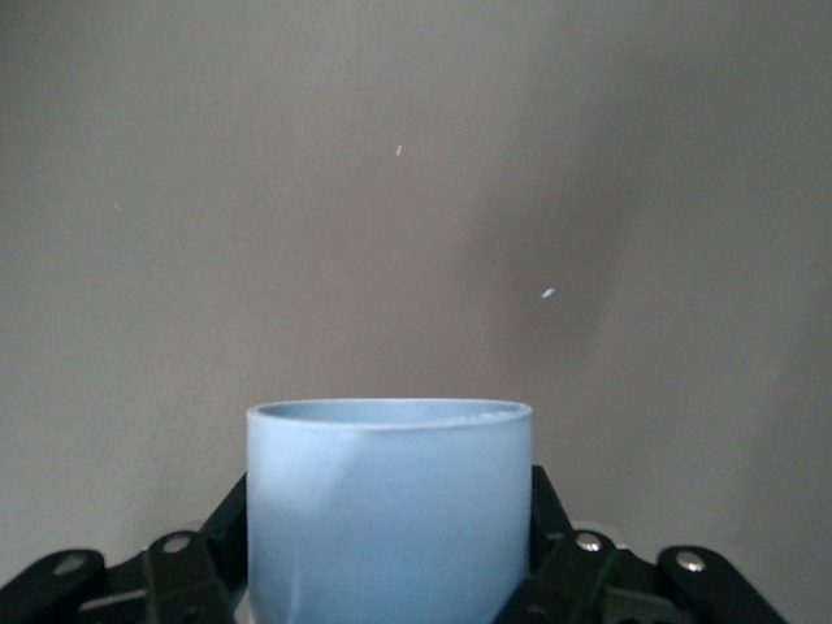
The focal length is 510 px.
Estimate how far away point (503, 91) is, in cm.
37.2
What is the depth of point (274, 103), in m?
0.363
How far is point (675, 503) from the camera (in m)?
0.405
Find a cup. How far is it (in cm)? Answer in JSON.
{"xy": [391, 503], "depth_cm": 10.5}
